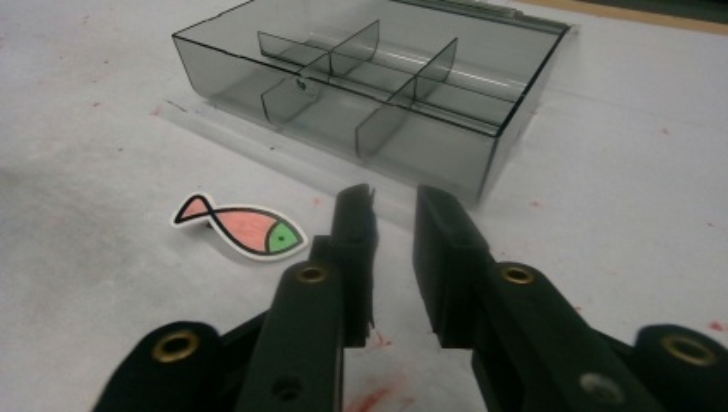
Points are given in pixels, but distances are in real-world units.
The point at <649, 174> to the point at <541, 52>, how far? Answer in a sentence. The direct distance between the point at <649, 174> and the point at <541, 52> works out to 9.2 cm.
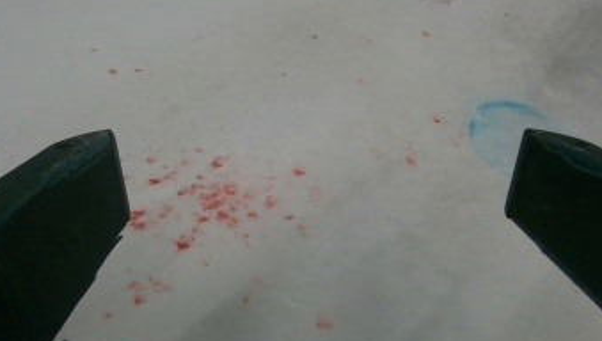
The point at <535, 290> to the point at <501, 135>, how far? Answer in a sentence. The direct distance between the point at <535, 290> and the point at <501, 135> works out to 7.0 cm.
